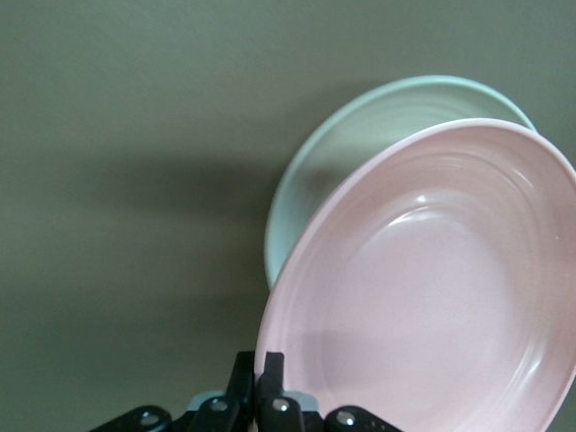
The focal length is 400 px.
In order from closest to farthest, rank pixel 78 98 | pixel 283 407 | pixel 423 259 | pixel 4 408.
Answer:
1. pixel 283 407
2. pixel 423 259
3. pixel 78 98
4. pixel 4 408

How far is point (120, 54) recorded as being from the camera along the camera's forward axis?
20.3cm

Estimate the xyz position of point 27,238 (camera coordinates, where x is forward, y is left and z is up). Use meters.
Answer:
(0.220, 0.148, -0.013)

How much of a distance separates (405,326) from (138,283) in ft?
0.53

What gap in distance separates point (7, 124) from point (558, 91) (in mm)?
330

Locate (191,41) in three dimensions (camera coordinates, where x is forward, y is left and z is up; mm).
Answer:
(208, 51, 92)

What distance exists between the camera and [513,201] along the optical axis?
0.17m

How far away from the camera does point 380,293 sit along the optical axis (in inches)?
6.28

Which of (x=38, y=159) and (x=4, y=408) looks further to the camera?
(x=4, y=408)

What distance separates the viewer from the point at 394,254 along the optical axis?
15.8 centimetres

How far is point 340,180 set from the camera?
23.2 cm

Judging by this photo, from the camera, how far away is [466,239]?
166 millimetres

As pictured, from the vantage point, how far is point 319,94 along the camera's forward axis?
9.08 inches

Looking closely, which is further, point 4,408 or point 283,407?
point 4,408

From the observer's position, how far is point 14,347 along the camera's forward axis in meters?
0.24

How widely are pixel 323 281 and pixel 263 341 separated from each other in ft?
0.10

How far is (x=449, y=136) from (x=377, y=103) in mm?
88

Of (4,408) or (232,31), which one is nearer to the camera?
(232,31)

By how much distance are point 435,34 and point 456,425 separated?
0.696 ft

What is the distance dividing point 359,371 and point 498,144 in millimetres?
106

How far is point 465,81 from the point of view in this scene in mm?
240

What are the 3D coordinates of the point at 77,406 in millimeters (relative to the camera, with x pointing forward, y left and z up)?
(258, 142, -128)

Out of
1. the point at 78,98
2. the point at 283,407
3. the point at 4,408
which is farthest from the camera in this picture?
the point at 4,408
